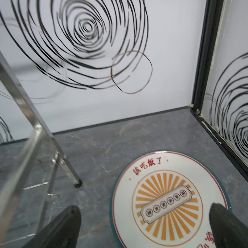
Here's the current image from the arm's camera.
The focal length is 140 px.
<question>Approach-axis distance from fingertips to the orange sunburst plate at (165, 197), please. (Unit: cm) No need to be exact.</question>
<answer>12cm</answer>
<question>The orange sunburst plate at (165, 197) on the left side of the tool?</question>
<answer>no</answer>
